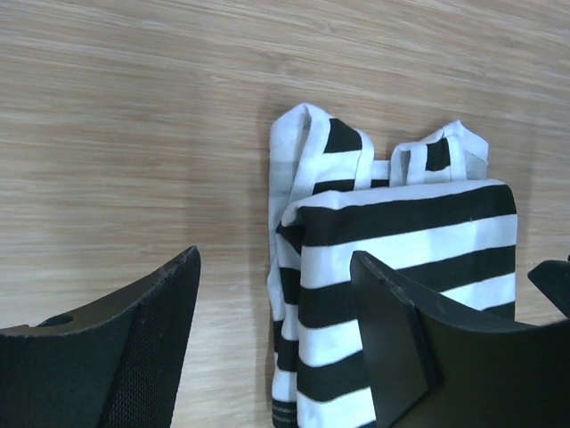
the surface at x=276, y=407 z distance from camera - 197 mm
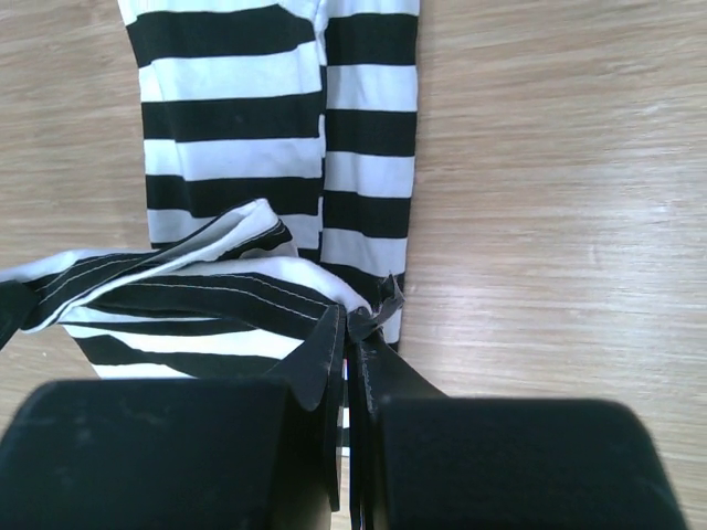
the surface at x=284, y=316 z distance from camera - 153 mm
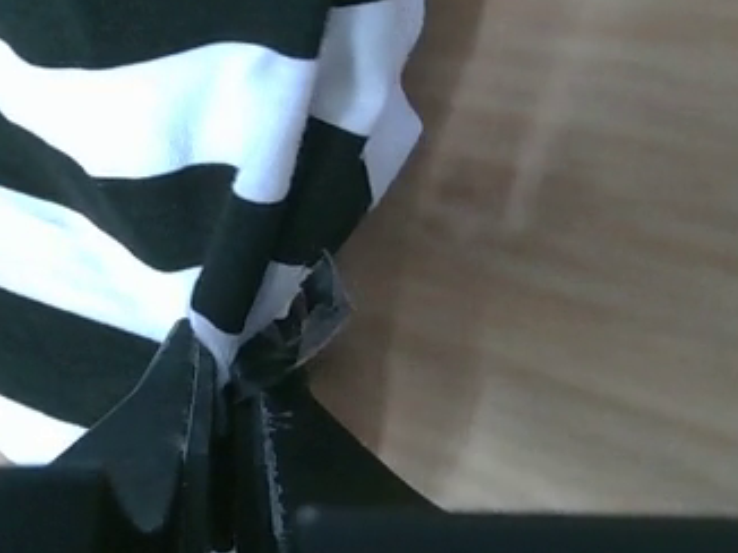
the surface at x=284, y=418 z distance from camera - 100 mm
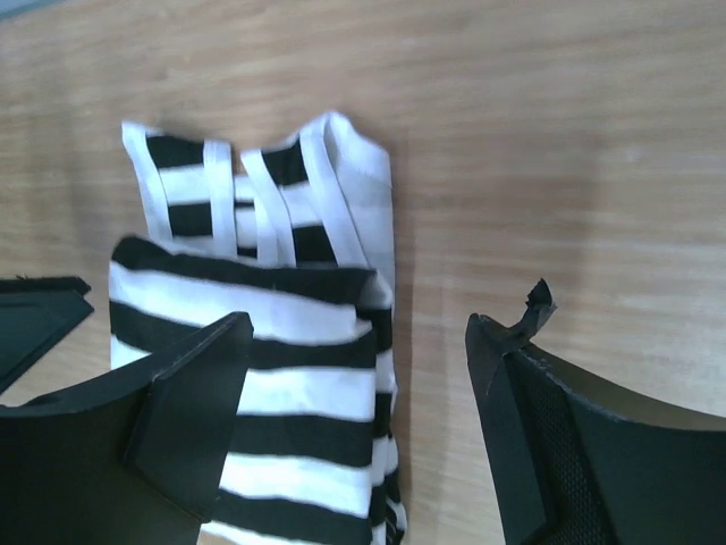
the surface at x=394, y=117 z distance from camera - 184 mm
